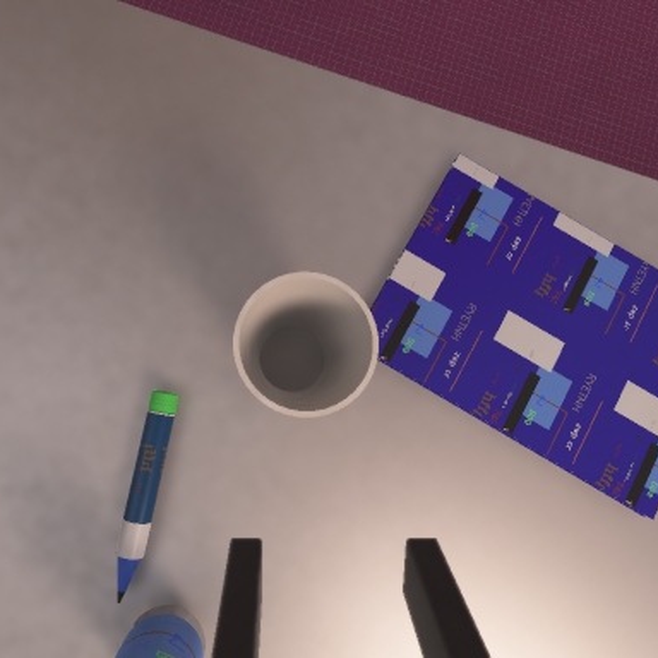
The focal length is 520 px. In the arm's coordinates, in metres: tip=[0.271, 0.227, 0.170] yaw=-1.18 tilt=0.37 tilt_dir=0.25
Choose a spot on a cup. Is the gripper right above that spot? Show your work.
Cup: pixel (305, 345)
Going straight down, the gripper lands at: (277, 444)
Gap right in the picture ≈ 0.020 m
Gap up in the picture ≈ 0.071 m
Picture right, in the arm's axes = (cos(yaw), sin(yaw)) = (cos(-1.18), sin(-1.18)) = (0.381, -0.925)
Picture up, in the arm's axes = (-sin(yaw), cos(yaw)) = (0.925, 0.381)
Move = gap right * picture right + gap up * picture up = 0.020 * (0.381, -0.925) + 0.071 * (0.925, 0.381) = (0.073, 0.009) m
New position = tip + move = (0.271, 0.227) + (0.073, 0.009) = (0.344, 0.236) m
Distance to move = sqrt(0.073^2 + 0.009^2) = 0.074 m
Lined up (within 0.02 m)? 0.074 >= 0.02, so no
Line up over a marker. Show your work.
Marker: pixel (144, 487)
Going straight down, the gripper lands at: (277, 444)
Gap right in the picture ≈ -0.087 m
Gap up in the picture ≈ -0.026 m
Picture right, in the arm's axes = (cos(yaw), sin(yaw)) = (cos(-1.18), sin(-1.18)) = (0.381, -0.925)
Picture up, in the arm's axes = (-sin(yaw), cos(yaw)) = (0.925, 0.381)
Move = gap right * picture right + gap up * picture up = -0.087 * (0.381, -0.925) + (-0.026) * (0.925, 0.381) = (-0.057, 0.071) m
New position = tip + move = (0.271, 0.227) + (-0.057, 0.071) = (0.214, 0.298) m
Distance to move = sqrt((-0.057)^2 + 0.071^2) = 0.091 m
Already lined up (within 0.02 m)? 0.091 >= 0.02, so no
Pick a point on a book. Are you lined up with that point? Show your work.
Book: pixel (552, 334)
Going straight down, the gripper lands at: (277, 444)
Gap right in the picture ≈ 0.201 m
Gap up in the picture ≈ 0.079 m
Picture right, in the arm's axes = (cos(yaw), sin(yaw)) = (cos(-1.18), sin(-1.18)) = (0.381, -0.925)
Picture up, in the arm's axes = (-sin(yaw), cos(yaw)) = (0.925, 0.381)
Move = gap right * picture right + gap up * picture up = 0.201 * (0.381, -0.925) + 0.079 * (0.925, 0.381) = (0.150, -0.156) m
New position = tip + move = (0.271, 0.227) + (0.150, -0.156) = (0.421, 0.071) m
Distance to move = sqrt(0.150^2 + (-0.156)^2) = 0.216 m
Lined up (within 0.02 m)? 0.216 >= 0.02, so no
